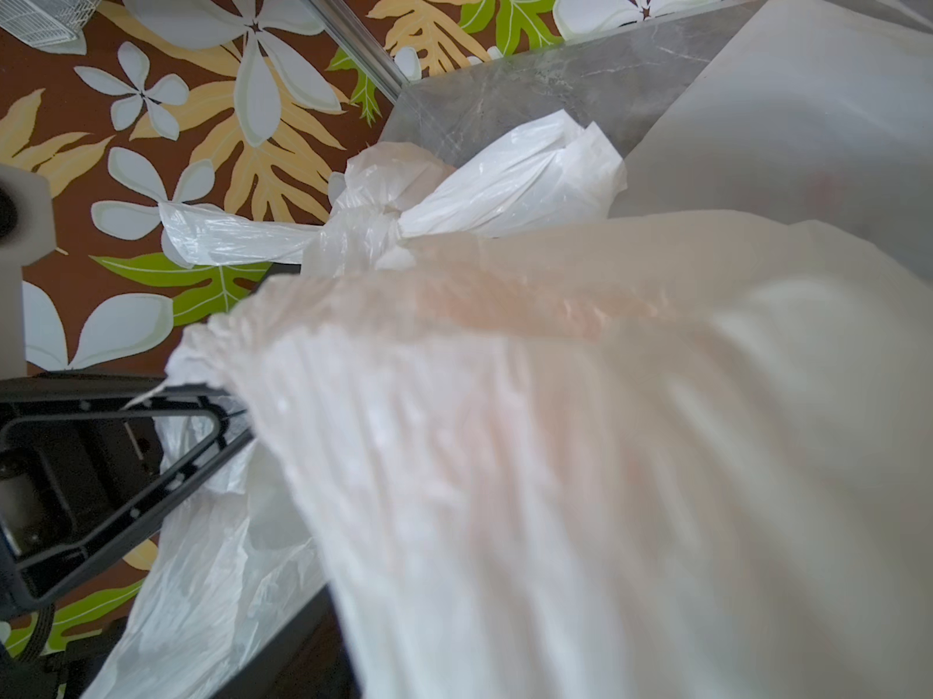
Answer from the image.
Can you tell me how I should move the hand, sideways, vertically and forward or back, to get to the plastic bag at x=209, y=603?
0.114 m to the left, 0.051 m down and 0.024 m forward
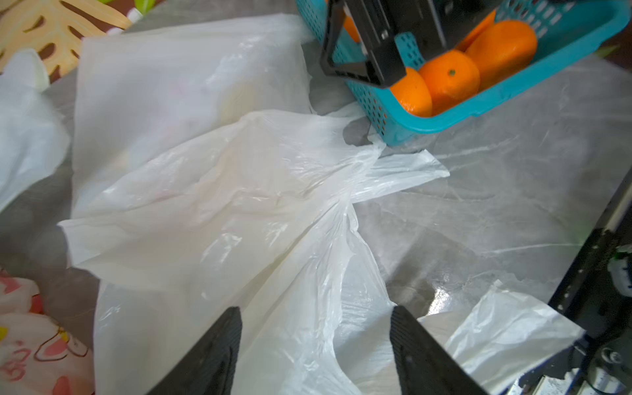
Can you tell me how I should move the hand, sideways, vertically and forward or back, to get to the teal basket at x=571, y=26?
0.273 m to the right, 0.132 m up and 0.223 m forward
